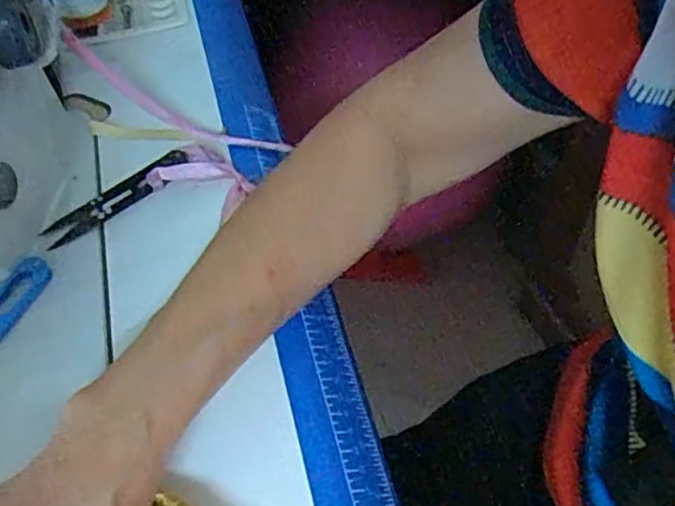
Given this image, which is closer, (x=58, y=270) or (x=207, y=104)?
(x=58, y=270)

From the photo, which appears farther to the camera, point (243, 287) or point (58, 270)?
point (58, 270)

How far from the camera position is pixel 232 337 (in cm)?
29.6

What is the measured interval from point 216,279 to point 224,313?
22mm

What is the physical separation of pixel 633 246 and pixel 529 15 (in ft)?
0.381

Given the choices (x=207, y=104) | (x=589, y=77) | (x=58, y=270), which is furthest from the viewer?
(x=207, y=104)

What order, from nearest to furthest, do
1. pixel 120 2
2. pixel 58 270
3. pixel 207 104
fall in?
pixel 58 270 → pixel 120 2 → pixel 207 104

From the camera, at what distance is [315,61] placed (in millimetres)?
804

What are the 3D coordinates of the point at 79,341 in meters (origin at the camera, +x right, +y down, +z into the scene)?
(-0.143, 0.049, 0.355)

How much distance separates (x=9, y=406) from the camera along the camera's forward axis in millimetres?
331

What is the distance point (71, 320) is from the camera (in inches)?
14.30

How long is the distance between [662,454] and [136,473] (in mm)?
253

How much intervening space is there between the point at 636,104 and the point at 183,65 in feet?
1.335

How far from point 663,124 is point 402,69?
0.131 m

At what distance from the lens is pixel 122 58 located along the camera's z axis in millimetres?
525

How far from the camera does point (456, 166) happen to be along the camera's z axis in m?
0.344

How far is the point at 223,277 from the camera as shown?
0.311m

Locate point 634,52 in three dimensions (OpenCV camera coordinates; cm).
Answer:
(12.3, -8.3, 26.6)

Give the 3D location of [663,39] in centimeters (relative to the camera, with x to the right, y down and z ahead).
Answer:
(12.2, -8.0, 24.1)

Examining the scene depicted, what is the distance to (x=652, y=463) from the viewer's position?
13.04 inches

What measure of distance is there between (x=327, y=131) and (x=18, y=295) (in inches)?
7.91

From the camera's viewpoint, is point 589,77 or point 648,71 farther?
point 589,77

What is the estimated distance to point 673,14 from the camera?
233 mm
